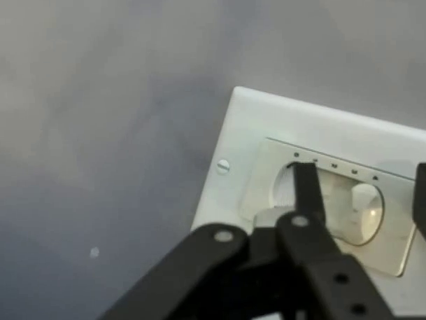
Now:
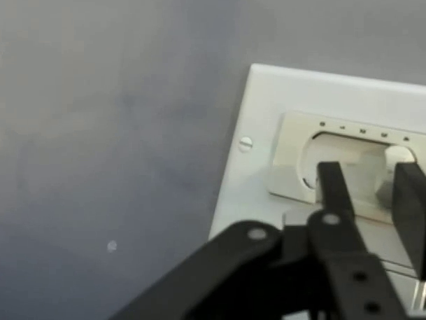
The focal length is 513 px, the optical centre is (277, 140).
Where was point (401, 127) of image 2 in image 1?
[371, 165]
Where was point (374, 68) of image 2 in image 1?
[352, 102]
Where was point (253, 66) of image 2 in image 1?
[236, 88]
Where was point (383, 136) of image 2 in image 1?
[353, 172]
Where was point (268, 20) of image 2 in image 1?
[254, 43]
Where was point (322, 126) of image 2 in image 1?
[295, 157]
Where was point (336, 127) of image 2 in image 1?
[309, 159]
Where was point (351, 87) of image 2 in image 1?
[327, 119]
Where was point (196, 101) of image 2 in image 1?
[180, 118]
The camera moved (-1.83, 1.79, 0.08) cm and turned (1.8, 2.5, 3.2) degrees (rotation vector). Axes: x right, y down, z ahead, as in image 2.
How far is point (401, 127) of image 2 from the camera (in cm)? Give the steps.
Match in image 1: (371, 165)
Lens distortion: small
Corrected for the turn = (371, 165) rotated by (-1.8, -2.5, -3.2) degrees = (350, 176)
Parallax in x = 350 - 401 = -51 px
Pixels from centre = 350 - 277 = 73 px
Depth = (focal length * move right - pixels from centre * move ahead) / parallax = (513 * (-1.83) - 73 * 0.08) / (-51) = (-938.79 - 5.84) / (-51) = -944.63 / (-51) = 18.5 cm
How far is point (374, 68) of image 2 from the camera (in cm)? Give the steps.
Match in image 1: (352, 102)
Lens distortion: small
Corrected for the turn = (352, 102) rotated by (-1.8, -2.5, -3.2) degrees = (327, 115)
Parallax in x = 327 - 374 = -47 px
Pixels from centre = 327 - 277 = 50 px
Depth = (focal length * move right - pixels from centre * move ahead) / parallax = (513 * (-1.83) - 50 * 0.08) / (-47) = (-938.79 - 4) / (-47) = -942.79 / (-47) = 20.1 cm
